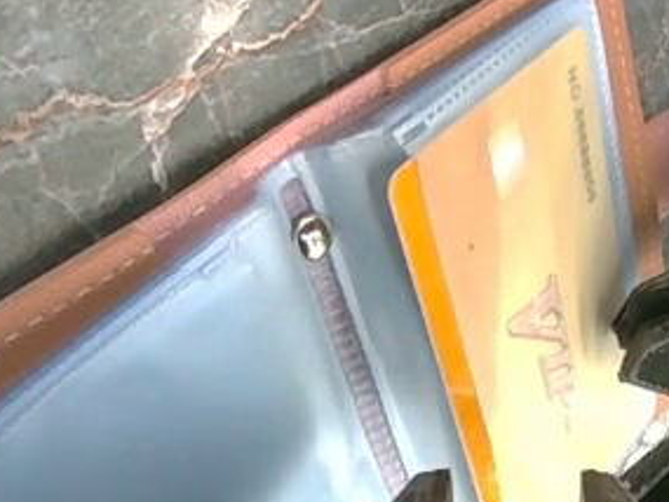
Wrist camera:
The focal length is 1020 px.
**Question:** point column 41, row 8 further from lens than point column 451, row 465
Write 1 for yes and 0 for no.
**Answer:** 0

**Question:** point column 409, row 451 further from lens than point column 160, row 64
Write 1 for yes and 0 for no.
**Answer:** 1

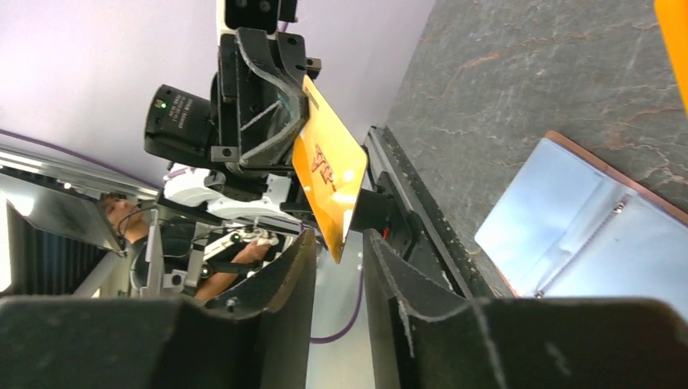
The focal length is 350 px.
**Question:** point column 56, row 57 further from lens than point column 622, row 279
Write 1 for yes and 0 for no.
**Answer:** 1

**Question:** point column 675, row 292 further from lens than point column 593, row 142
Write 1 for yes and 0 for no.
**Answer:** 0

